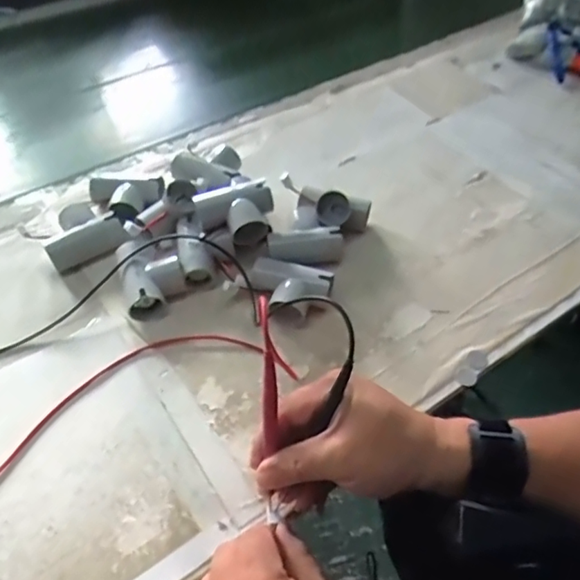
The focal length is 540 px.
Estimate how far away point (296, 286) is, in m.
0.485
